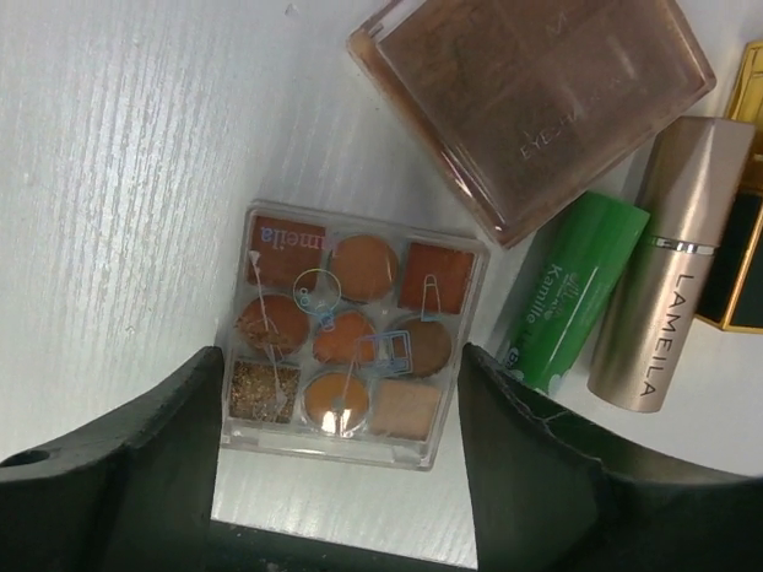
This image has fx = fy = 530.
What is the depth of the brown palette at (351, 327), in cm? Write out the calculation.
Real span ≈ 6.8 cm
Edges: (329, 456), (370, 220)
Span in pixels = √((370 − 329)² + (456 − 220)²) = 240 px
Depth = focal length × real span ÷ span in pixels = 530 × 6.8 ÷ 240 = 15.0 cm
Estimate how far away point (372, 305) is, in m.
0.14
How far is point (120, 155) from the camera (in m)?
0.14
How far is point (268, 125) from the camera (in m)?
0.14
